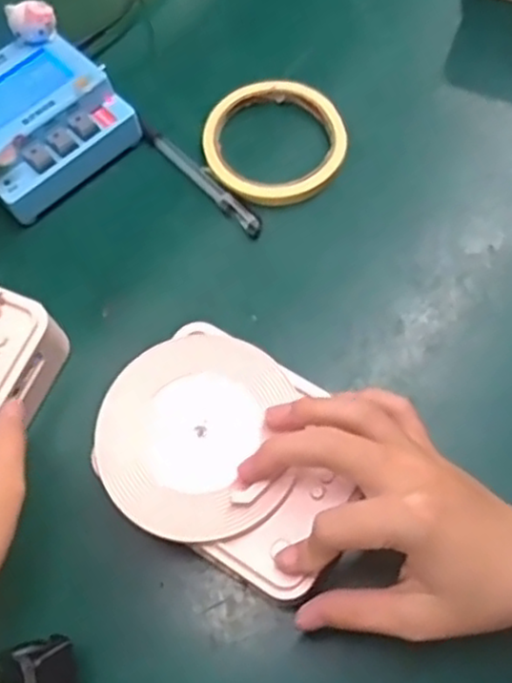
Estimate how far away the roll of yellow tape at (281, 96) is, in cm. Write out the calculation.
Edge pixels: (200, 144), (348, 144)
Real size ~ 9.8 cm
Apparent size = 348 - 200 = 148 px
Focal length ~ 730 px
Depth = focal length * real size / apparent size = 730 * 9.8 / 148 = 48.3 cm
